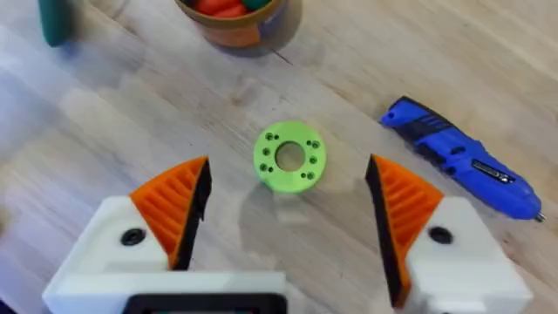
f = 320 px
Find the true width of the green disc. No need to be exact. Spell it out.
Three inches.
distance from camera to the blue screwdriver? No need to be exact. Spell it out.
Fourteen inches.
